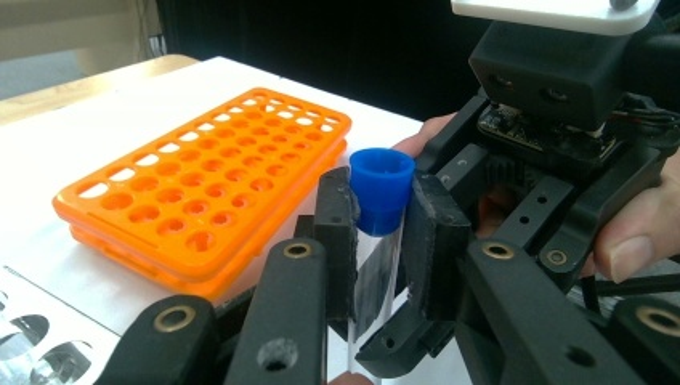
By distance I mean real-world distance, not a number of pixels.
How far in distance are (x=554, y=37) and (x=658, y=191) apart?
64 mm

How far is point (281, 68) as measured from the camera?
4.210ft

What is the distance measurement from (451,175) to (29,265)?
28.1cm

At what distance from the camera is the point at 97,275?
23.8 cm

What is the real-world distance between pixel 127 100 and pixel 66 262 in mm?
262

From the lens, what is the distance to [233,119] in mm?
332

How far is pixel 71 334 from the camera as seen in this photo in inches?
8.08

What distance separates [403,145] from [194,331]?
0.139 meters

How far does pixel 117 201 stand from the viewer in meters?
0.232

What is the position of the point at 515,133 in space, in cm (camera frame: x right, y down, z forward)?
(7.0, -2.3, 13.7)

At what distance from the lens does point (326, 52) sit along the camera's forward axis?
3.803 ft

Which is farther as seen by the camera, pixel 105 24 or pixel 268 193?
pixel 105 24

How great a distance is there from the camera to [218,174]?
0.265m

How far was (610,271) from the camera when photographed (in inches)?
4.17

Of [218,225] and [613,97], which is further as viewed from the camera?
[218,225]

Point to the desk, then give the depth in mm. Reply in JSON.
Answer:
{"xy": [97, 137], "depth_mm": 361}

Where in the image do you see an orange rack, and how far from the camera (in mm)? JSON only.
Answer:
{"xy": [201, 193], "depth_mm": 245}

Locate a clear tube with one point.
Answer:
[377, 271]

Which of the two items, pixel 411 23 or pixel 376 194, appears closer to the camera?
pixel 376 194

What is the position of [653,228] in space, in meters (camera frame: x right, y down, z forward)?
(0.099, 0.011, 0.109)
